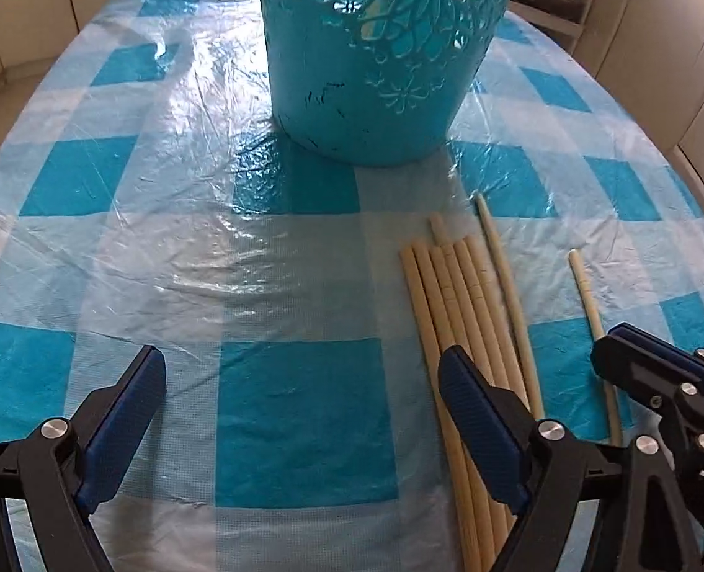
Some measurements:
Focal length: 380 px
**Question:** how far past the checked table at pixel <116, 241> is pixel <236, 106>, depth-wise
I need it in cm. Leave out the unit.
**Answer:** 5.3

**Question:** How much distance separates the camera from pixel <278, 165> (cm)? Leave out the unit.
**Answer:** 16.9

**Question:** the depth at pixel <158, 335> (cm)? Leave out the unit.
**Answer:** 12.1

**Question:** Roughly how much farther back than pixel <121, 445> is pixel <317, 267> (cm)? Leave out the unit.
**Answer:** 7.0

**Question:** How far is pixel <435, 340> from me, looking through this camera (cm)? Leave out the unit.
**Answer:** 13.6

**Question:** From this vantage point, how far off is pixel <0, 357> (cm)? Leave out the unit.
**Answer:** 9.9

**Question:** what's the real distance pixel <158, 335> to the checked table at pixel <116, 241>
I need it in cm. Leave out the unit.
**Answer:** 4.8

